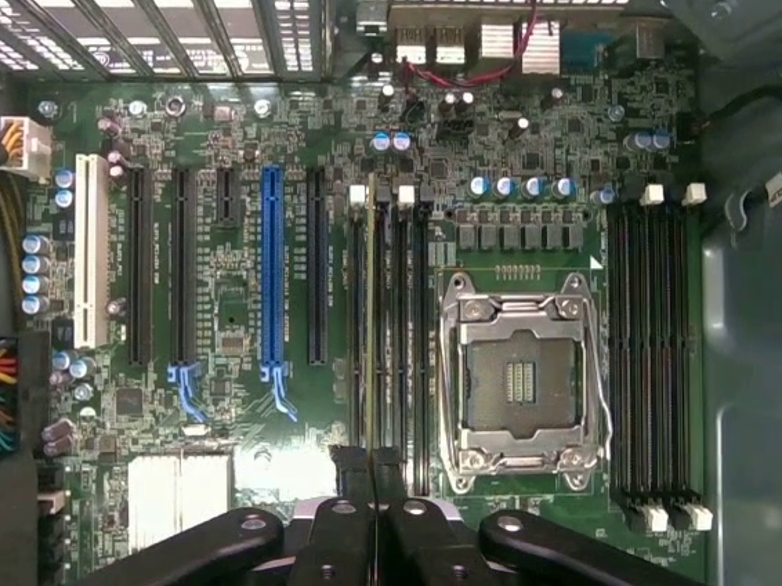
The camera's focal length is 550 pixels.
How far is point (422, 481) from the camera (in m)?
0.256
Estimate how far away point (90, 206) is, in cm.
24.3
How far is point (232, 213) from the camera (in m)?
0.255
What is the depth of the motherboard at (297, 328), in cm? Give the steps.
Real size ≈ 31.0 cm
Edge pixels: (52, 336), (699, 316)
Size in pixels = √((699 - 52)² + (336 - 316)²) = 647 px
Distance from the camera = focal length · real size / size in pixels = 550 · 31.0 / 647 = 26.4 cm
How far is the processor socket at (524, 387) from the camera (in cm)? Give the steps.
Real size ≈ 8.3 cm
Edge pixels: (523, 295), (525, 472)
Size in pixels = √((525 - 523)² + (472 - 295)²) = 177 px
Distance from the camera = focal length · real size / size in pixels = 550 · 8.3 / 177 = 25.8 cm
